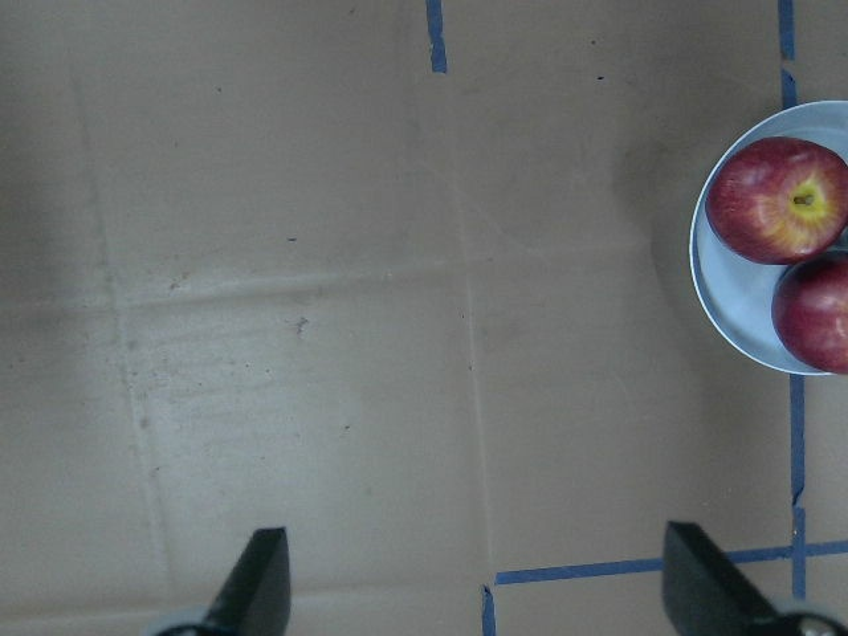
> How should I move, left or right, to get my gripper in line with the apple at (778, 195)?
right
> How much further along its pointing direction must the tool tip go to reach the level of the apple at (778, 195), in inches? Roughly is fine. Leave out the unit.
8
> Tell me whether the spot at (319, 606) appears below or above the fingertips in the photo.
below
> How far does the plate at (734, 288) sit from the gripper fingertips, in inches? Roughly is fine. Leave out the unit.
14
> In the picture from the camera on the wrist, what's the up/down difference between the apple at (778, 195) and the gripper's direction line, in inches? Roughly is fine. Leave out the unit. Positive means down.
-4
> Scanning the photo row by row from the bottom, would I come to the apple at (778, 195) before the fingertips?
no
